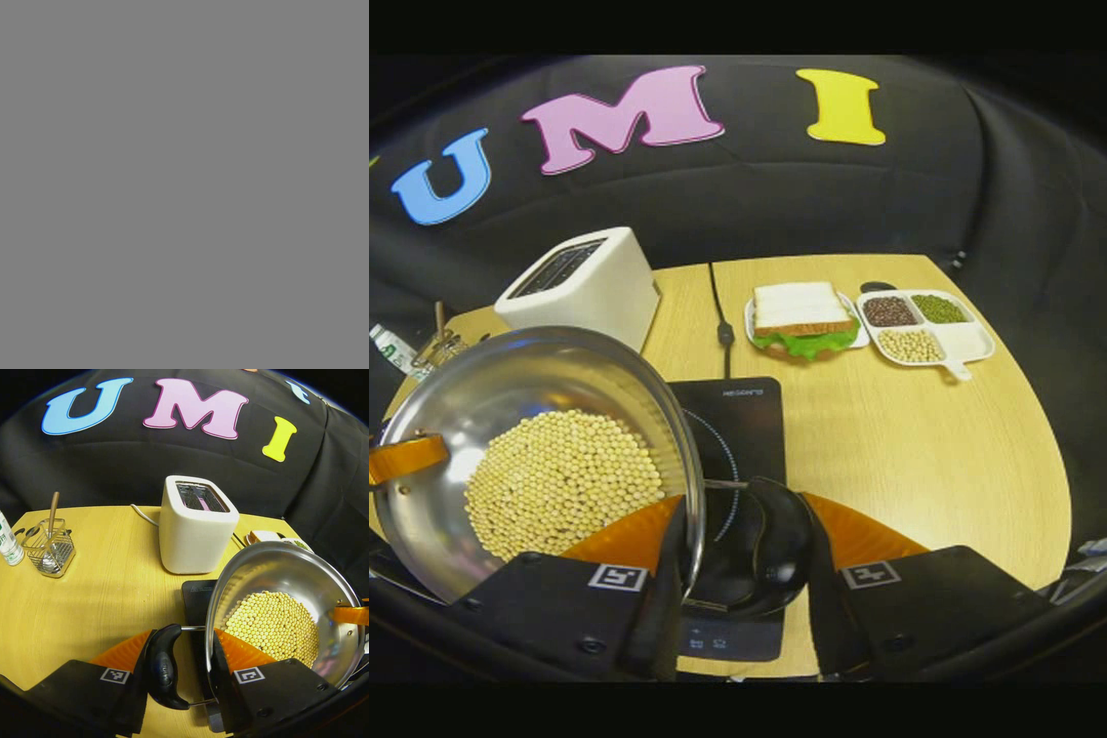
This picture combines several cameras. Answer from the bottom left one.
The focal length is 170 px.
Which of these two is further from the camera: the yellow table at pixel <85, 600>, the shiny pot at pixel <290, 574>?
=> yellow table
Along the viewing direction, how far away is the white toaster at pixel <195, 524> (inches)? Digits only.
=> 10
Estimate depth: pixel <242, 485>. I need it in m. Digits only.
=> 0.67
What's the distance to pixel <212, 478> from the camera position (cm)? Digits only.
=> 63
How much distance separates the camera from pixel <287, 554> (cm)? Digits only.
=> 19
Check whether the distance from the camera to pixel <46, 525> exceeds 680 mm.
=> no
